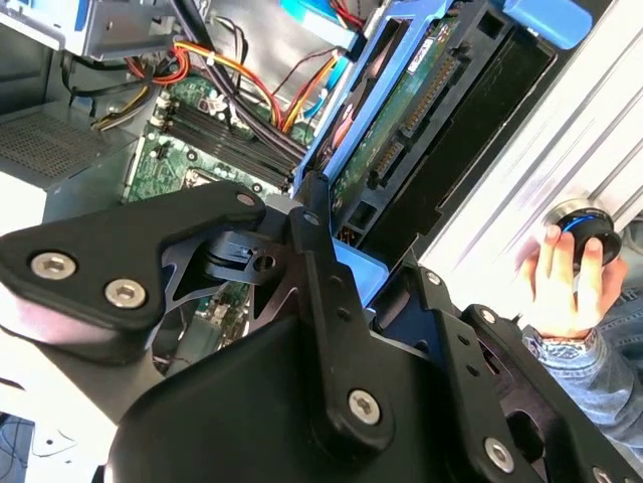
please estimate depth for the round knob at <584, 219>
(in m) 0.413 m or so.
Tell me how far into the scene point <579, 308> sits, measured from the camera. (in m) 0.411 m.
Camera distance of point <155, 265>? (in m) Maybe 0.075 m.
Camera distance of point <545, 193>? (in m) It's roughly 0.433 m from the lens.
